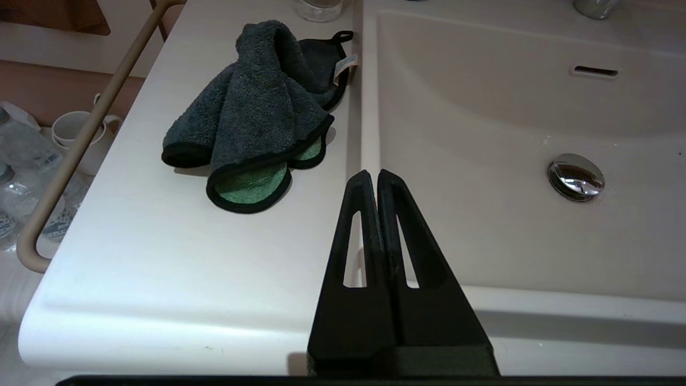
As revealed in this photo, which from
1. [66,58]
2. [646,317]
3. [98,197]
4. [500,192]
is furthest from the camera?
[66,58]

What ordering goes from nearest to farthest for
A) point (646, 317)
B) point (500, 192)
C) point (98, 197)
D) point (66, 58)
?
point (646, 317)
point (98, 197)
point (500, 192)
point (66, 58)

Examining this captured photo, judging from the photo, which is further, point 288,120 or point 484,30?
point 484,30

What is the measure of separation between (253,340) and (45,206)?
269 millimetres

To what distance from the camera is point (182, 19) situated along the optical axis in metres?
0.463

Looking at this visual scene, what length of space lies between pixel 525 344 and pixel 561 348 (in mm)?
30

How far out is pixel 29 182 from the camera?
602mm

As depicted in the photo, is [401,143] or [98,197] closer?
[98,197]

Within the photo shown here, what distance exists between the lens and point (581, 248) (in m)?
0.368

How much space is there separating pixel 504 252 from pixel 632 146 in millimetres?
282

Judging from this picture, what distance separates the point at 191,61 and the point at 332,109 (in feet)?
0.608

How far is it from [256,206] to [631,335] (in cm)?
30.9

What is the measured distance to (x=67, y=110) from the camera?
730mm

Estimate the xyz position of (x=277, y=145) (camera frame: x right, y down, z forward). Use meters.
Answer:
(-0.059, -0.046, 0.310)

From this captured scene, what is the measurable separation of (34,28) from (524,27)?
75.0 cm

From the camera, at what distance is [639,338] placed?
254 millimetres

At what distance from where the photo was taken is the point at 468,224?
1.207 ft

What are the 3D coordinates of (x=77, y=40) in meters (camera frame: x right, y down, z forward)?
(-0.450, -0.266, 0.584)

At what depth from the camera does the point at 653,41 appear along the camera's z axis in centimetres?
44.1

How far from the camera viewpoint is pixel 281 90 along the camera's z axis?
1.005 feet

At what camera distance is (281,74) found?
30.7cm

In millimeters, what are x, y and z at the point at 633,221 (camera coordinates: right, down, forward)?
(330, 27, 395)

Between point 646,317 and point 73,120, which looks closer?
point 646,317
